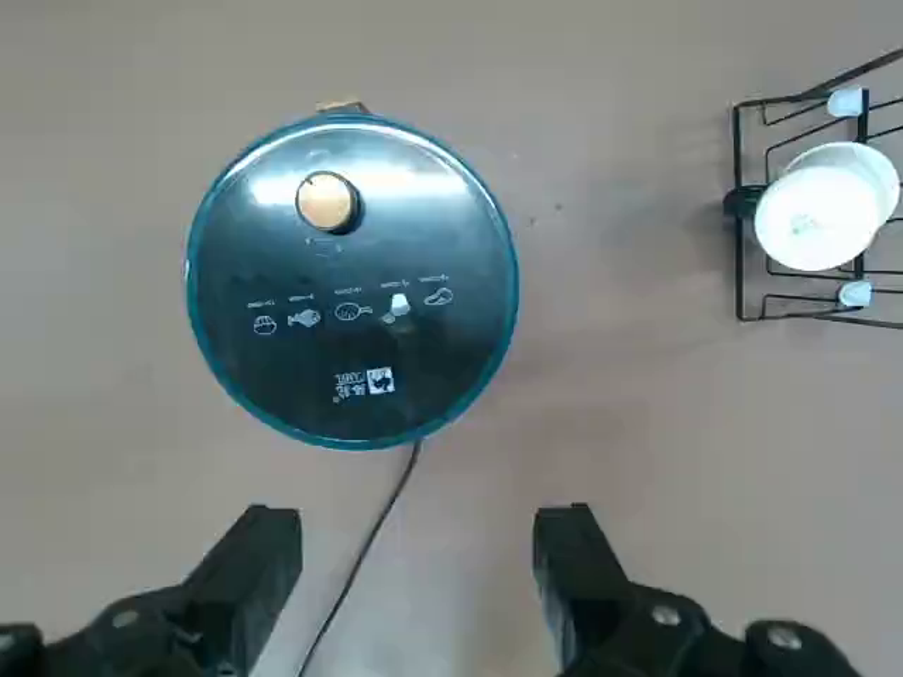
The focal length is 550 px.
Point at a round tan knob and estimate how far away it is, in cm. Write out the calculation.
Location: (328, 198)
Edges: (299, 187), (353, 214)
Size in the image = √((353 - 299)² + (214 - 187)²) = 60 px
Physical size ≈ 3.4 cm
Distance from the camera = focal length × physical size / size in the image = 550 × 3.4 / 60 = 31.2 cm
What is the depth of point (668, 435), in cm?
62.3
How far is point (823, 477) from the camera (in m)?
0.628
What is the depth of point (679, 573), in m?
0.650
